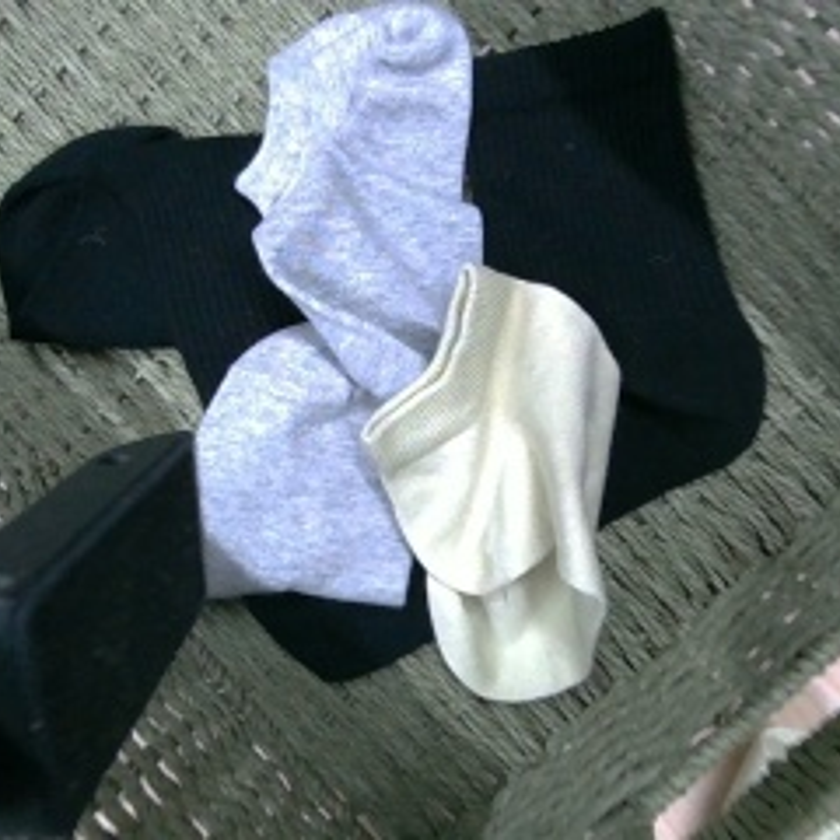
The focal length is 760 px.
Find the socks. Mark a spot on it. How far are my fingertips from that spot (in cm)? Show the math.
Where the fingertips would meet: pixel (520, 464), depth ≈ 11.2 cm
Socks: pixel (526, 579), depth ≈ 23.3 cm
Forward = object depth - fingertip depth = 23.3 - 11.2 = 12.1 cm
Right of the fingertips ≈ 1.1 cm
Down from the fingertips ≈ 4.2 cm
Straight-line distance = sqrt(forward^2 + right^2 + down^2) = sqrt(12.1^2 + 1.1^2 + 4.2^2) = 12.9 cm
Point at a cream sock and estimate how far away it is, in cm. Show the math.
Pixel: (509, 474)
Edges: (472, 689), (499, 273)
Size in pixels = sqrt((499 - 472)^2 + (689 - 273)^2) = 417 px
Real size ≈ 12.7 cm
Depth = focal length * real size / size in pixels = 760 * 12.7 / 417 = 23.1 cm
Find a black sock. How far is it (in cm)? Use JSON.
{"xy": [666, 278], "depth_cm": 24.3}
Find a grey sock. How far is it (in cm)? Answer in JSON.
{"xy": [358, 225], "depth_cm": 22.9}
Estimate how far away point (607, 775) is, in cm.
20.3
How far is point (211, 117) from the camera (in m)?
0.26
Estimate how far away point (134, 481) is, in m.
0.08
